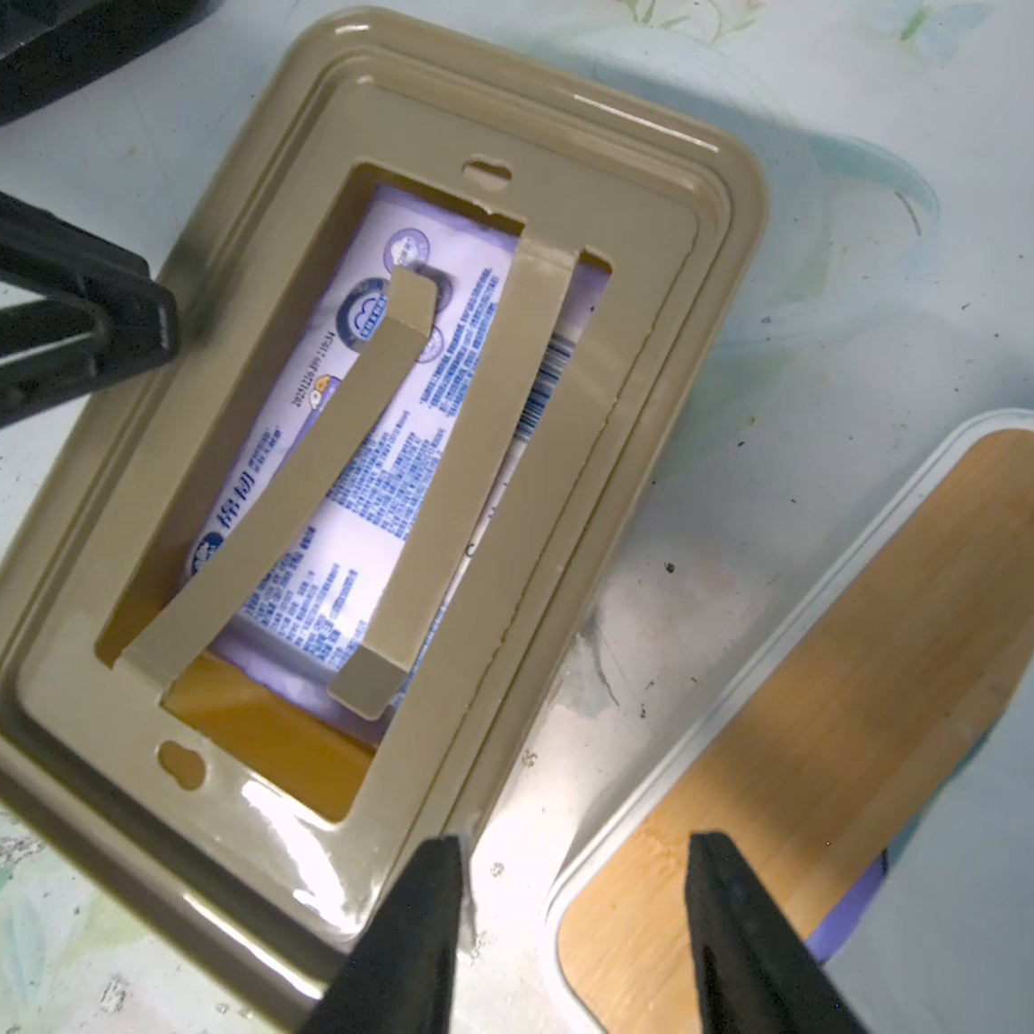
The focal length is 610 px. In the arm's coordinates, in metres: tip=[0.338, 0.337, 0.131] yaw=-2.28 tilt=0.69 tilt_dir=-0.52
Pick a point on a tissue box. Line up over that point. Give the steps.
Tissue box: pixel (61, 571)
Where the gripper would land: (611, 750)
Error right in the image: about -0.156 m
Error up in the image: about 0.050 m
Image right, in the arm's axes = (cos(yaw), sin(yaw)) = (cos(-2.28), sin(-2.28)) = (-0.651, -0.759)
Image up, in the arm's axes = (-sin(yaw), cos(yaw)) = (0.759, -0.651)
Move = error right * image right + error up * image up = -0.156 * (-0.651, -0.759) + 0.050 * (0.759, -0.651) = (0.140, 0.086) m
New position = tip + move = (0.338, 0.337) + (0.140, 0.086) = (0.478, 0.423) m
Distance to move = sqrt(0.140^2 + 0.086^2) = 0.164 m
Lined up to begin with (within 0.02 m)? 0.164 >= 0.02, so no
